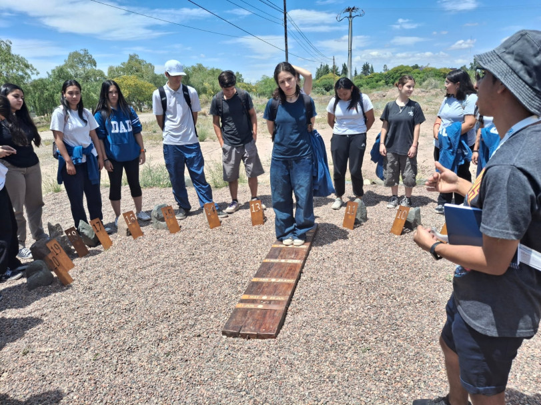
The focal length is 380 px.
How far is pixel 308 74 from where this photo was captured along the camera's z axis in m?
4.48

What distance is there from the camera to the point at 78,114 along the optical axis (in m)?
4.79

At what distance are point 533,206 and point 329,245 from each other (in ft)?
10.7

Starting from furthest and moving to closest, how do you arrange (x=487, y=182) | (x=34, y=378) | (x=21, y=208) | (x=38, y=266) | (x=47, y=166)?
(x=47, y=166)
(x=21, y=208)
(x=38, y=266)
(x=34, y=378)
(x=487, y=182)

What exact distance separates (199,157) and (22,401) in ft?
12.2

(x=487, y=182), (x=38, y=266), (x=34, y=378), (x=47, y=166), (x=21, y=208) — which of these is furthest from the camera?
(x=47, y=166)

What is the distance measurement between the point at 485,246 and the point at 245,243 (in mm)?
3532

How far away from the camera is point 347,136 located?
17.6ft

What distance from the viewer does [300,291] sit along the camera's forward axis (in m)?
3.51

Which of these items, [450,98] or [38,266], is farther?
[450,98]

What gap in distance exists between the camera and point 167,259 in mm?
4328

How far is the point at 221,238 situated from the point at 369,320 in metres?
2.36

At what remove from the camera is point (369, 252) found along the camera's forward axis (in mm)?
4191

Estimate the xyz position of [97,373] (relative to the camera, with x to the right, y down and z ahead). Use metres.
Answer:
(-1.22, 1.20, 2.65)

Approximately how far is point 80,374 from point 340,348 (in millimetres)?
1852

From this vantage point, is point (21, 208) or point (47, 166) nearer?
point (21, 208)

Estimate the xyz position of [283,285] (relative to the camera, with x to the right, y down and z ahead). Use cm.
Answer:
(12, 77, 352)

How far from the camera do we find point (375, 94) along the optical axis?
126 feet

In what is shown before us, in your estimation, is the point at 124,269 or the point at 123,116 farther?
the point at 123,116

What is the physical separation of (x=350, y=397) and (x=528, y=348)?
1.38 meters

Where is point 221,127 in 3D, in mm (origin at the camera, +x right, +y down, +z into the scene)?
(-728, -1122, 5633)

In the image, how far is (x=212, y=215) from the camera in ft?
16.9

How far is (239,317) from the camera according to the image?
311 cm
